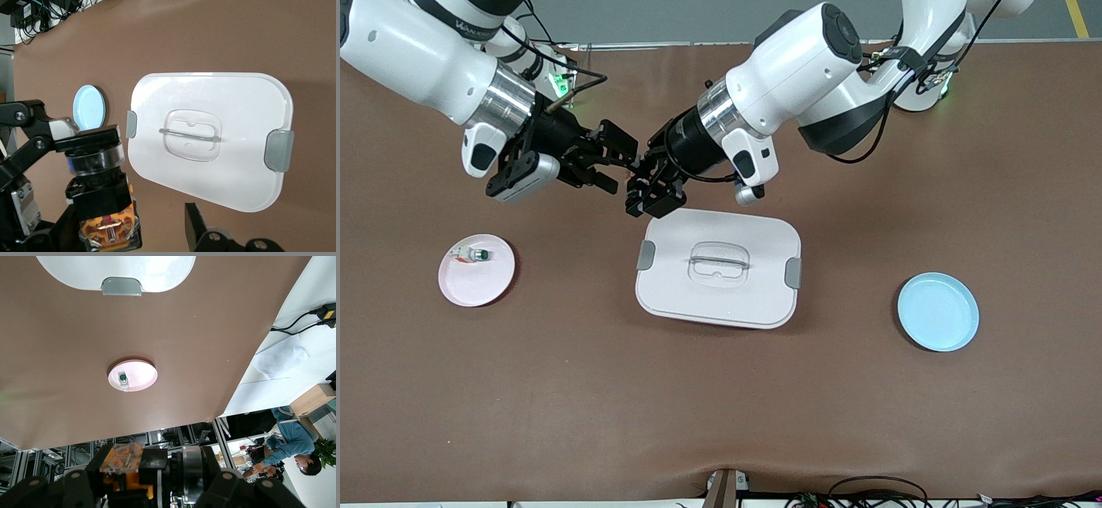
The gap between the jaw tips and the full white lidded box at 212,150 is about 12 inches.
